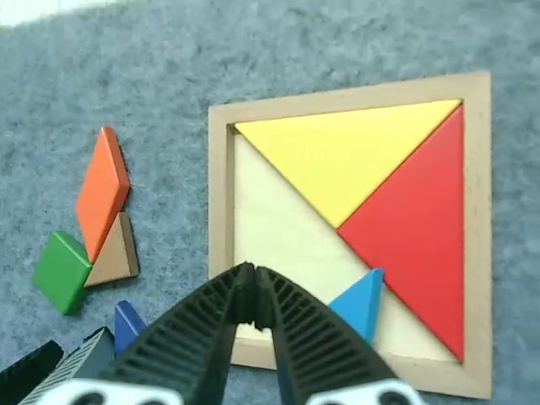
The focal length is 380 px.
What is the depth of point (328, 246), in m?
0.17
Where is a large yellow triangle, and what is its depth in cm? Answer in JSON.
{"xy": [346, 160], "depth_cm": 16.2}
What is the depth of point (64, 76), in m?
0.23
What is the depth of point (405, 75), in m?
0.16
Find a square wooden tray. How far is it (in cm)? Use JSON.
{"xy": [221, 211], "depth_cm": 18.4}
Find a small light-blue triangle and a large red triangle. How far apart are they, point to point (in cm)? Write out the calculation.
Small light-blue triangle: at (358, 303), depth: about 15.5 cm
Large red triangle: at (417, 228), depth: about 15.1 cm
Difference across the image: about 3.8 cm
Depth difference = 15.5 - 15.1 = 0.4 cm
Total distance = sqrt(difference across the image^2 + depth difference^2) = sqrt(3.8^2 + 0.4^2) = 3.8 cm
